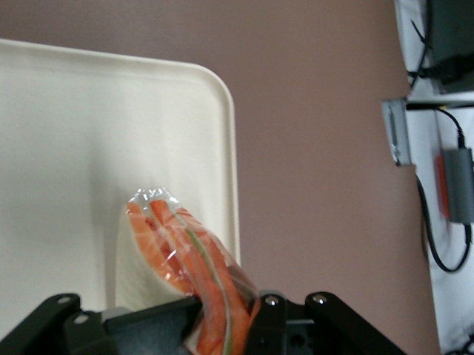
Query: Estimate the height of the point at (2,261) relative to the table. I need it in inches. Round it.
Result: 0 inches
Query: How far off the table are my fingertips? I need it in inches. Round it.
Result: 3 inches
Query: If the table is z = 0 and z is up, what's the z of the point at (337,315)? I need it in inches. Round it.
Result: 6 inches
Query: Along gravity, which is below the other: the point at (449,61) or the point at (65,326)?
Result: the point at (449,61)
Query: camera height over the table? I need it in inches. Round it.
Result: 9 inches
